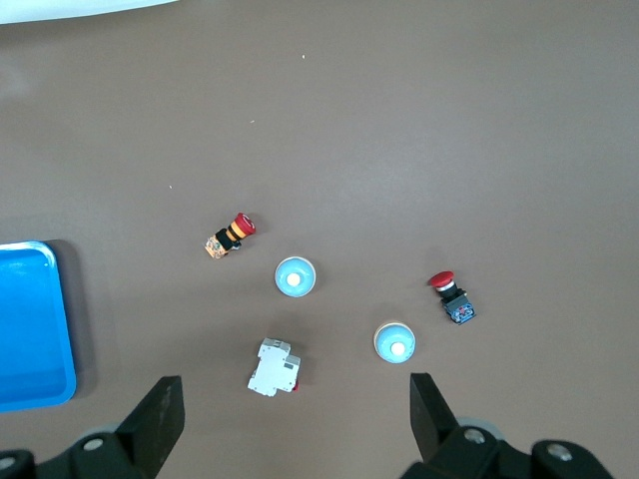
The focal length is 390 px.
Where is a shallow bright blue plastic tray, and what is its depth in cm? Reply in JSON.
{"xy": [36, 359], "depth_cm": 63.2}
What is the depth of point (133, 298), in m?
0.627
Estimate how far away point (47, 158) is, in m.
0.618
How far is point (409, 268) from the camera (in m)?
0.614
